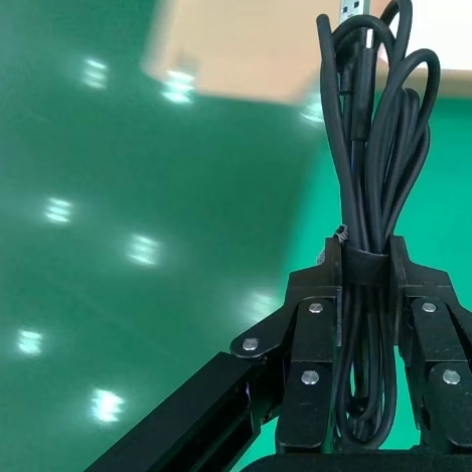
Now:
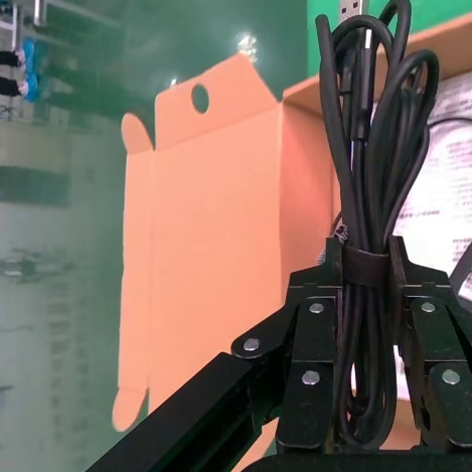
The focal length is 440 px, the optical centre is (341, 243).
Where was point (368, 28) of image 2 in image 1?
moved
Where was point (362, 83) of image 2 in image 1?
moved
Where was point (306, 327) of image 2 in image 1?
on the gripper
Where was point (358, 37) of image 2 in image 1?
moved
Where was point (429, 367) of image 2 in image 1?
on the gripper
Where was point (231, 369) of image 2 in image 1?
on the gripper
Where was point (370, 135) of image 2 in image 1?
moved
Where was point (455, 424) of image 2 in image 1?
on the gripper
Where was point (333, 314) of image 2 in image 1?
on the gripper
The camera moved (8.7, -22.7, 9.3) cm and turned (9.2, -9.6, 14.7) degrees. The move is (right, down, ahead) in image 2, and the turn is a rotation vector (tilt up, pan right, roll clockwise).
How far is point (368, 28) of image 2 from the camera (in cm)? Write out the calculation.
Same point in image 1: it moved, so can't triangulate
Estimated depth: about 15.1 cm
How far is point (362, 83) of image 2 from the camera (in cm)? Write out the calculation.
Same point in image 1: it moved, so can't triangulate
Estimated depth: about 15.2 cm
